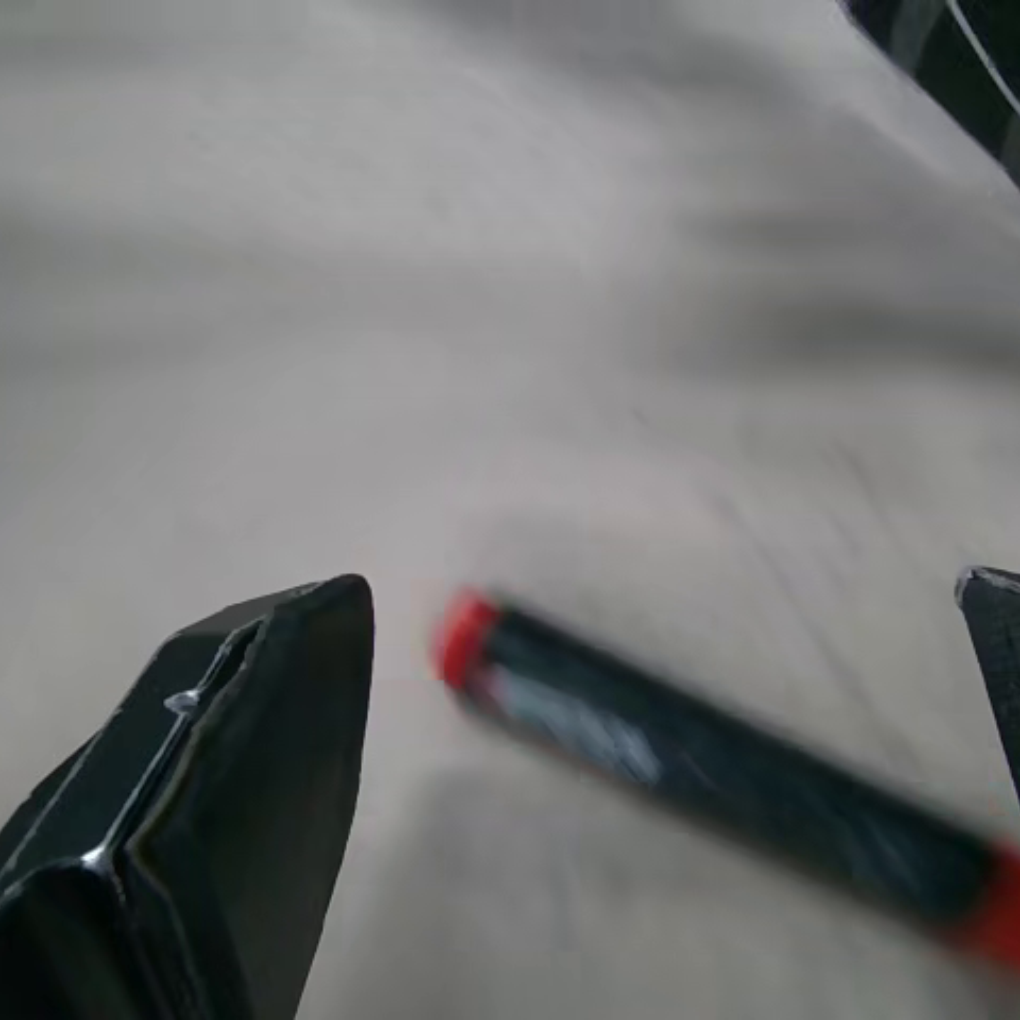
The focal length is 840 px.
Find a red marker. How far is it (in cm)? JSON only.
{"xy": [727, 776], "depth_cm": 12.5}
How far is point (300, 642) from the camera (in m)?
0.077
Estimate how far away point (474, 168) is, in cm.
20.2
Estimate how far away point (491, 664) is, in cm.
12.9
